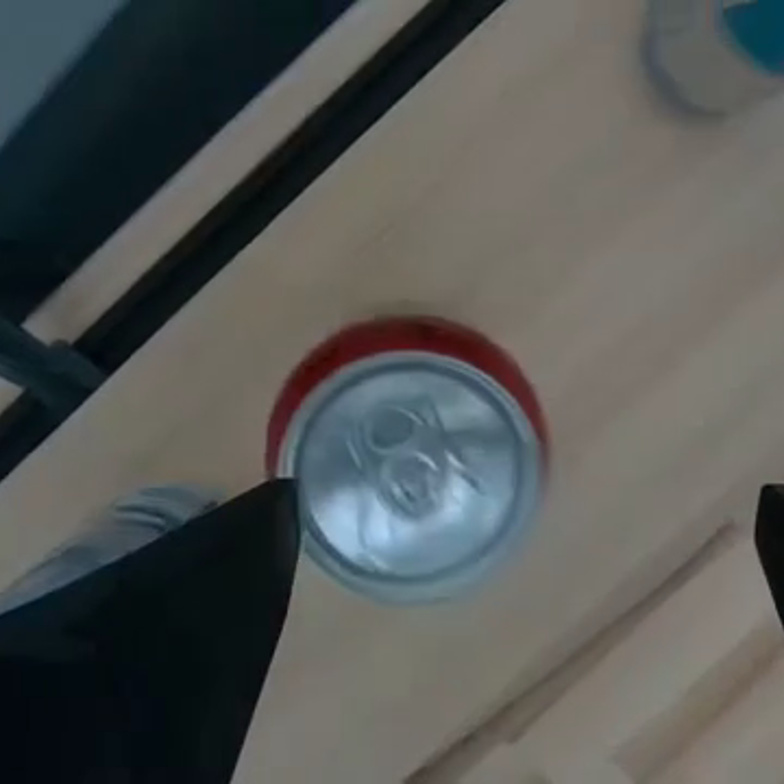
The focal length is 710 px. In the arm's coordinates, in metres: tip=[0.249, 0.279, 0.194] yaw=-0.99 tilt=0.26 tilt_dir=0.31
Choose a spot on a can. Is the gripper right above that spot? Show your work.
Can: pixel (403, 427)
Going straight down, the gripper lands at: (519, 473)
Gap right in the image ~ -0.024 m
Gap up in the image ~ 0.011 m
Image right, in the arm's axes = (cos(yaw), sin(yaw)) = (cos(-0.99), sin(-0.99)) = (0.549, -0.836)
Image up, in the arm's axes = (-sin(yaw), cos(yaw)) = (0.836, 0.549)
Move = gap right * image right + gap up * image up = -0.024 * (0.549, -0.836) + 0.011 * (0.836, 0.549) = (-0.004, 0.026) m
Goal = tip + move = (0.249, 0.279) + (-0.004, 0.026) = (0.245, 0.305) m
Distance to move = sqrt((-0.004)**2 + 0.026**2) = 0.026 m
Lined up (within 0.02 m)? 0.026 >= 0.02, so no
